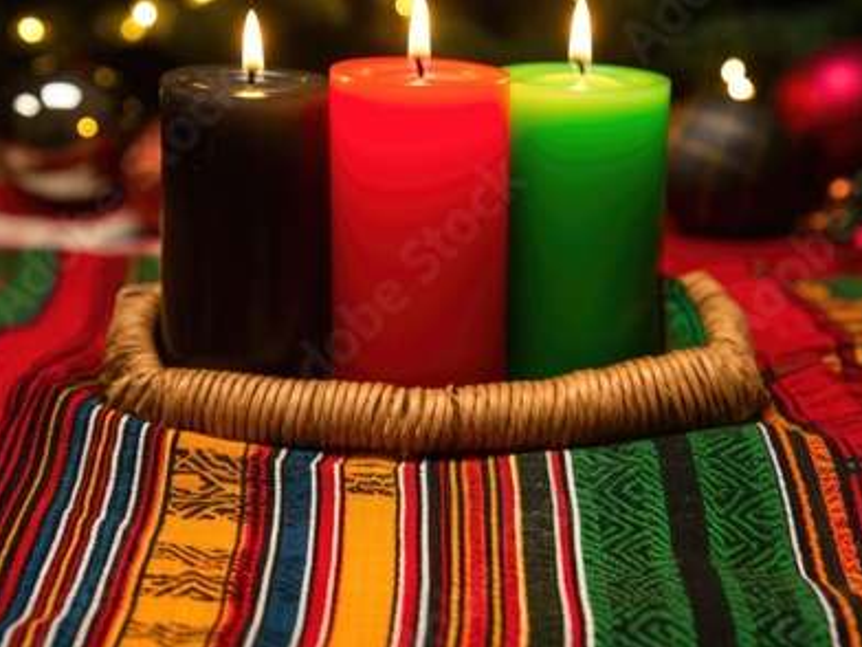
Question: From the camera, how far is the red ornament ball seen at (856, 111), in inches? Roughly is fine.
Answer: Approximately 52 inches

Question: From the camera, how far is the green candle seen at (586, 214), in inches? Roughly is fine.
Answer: Approximately 33 inches

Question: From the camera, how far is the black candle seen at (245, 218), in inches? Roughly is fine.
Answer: Approximately 32 inches

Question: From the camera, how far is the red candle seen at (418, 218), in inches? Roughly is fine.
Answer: Approximately 33 inches

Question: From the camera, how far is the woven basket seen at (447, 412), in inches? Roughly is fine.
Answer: Approximately 32 inches

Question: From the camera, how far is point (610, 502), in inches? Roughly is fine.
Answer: Approximately 31 inches

